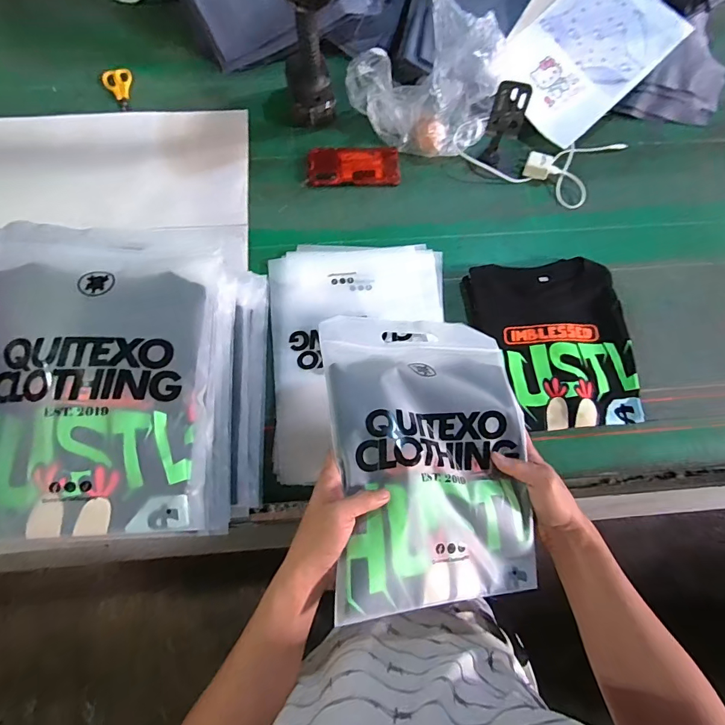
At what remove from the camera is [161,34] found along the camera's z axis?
90.8 cm

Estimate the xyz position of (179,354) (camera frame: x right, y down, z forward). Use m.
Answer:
(-0.196, -0.009, 0.435)

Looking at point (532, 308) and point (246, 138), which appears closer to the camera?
point (532, 308)

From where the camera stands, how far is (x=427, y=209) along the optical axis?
2.455 feet

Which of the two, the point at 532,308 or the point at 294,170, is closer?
the point at 532,308

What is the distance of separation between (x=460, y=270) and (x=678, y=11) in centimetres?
68.1

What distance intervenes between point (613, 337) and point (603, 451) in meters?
0.177

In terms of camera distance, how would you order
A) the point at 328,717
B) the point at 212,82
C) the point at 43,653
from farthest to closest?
1. the point at 43,653
2. the point at 212,82
3. the point at 328,717

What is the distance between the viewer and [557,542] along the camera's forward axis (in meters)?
0.450

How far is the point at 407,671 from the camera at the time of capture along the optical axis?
0.376 meters

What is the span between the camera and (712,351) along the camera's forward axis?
2.218ft

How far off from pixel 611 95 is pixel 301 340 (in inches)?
29.86

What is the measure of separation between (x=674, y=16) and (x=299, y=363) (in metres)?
0.966

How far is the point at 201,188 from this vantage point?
0.737 m

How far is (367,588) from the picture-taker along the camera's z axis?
0.381 metres

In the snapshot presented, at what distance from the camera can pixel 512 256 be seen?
728mm

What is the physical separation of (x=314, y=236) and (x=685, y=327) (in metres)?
0.651

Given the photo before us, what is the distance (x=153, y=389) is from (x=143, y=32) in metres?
0.935

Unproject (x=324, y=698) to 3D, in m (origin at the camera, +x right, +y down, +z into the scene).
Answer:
(-0.030, 0.268, 0.324)

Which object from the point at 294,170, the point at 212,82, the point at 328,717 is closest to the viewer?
the point at 328,717

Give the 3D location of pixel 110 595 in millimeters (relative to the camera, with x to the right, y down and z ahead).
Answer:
(-887, 819, 1430)

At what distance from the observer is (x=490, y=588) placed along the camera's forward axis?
0.443 m

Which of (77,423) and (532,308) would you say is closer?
(77,423)
